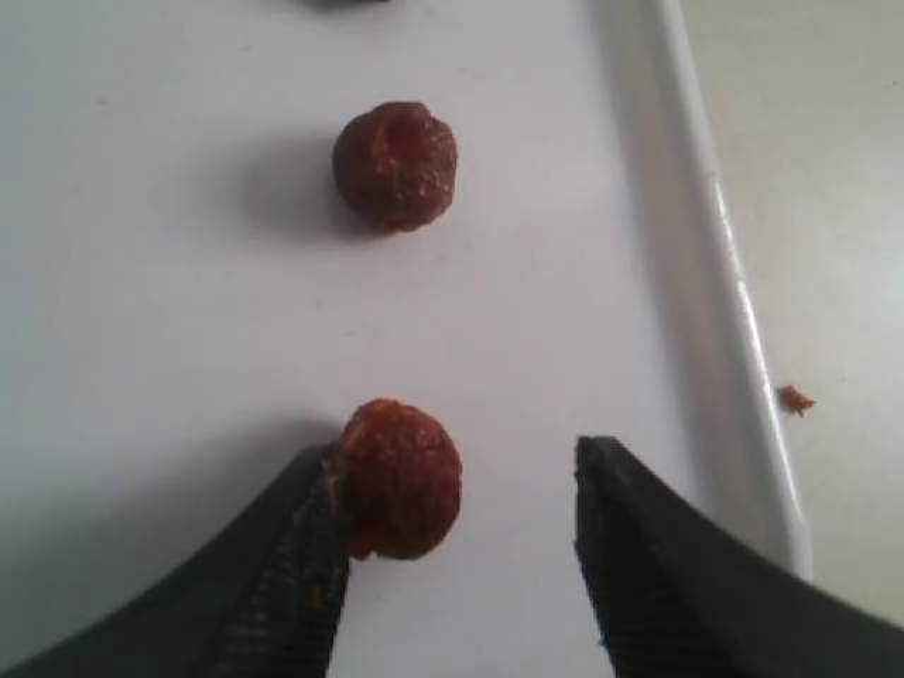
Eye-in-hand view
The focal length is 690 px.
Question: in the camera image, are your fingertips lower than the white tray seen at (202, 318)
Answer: Yes

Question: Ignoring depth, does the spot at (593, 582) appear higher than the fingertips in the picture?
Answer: No

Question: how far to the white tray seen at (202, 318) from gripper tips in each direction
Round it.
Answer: Left 5 cm; up 2 cm; forward 3 cm

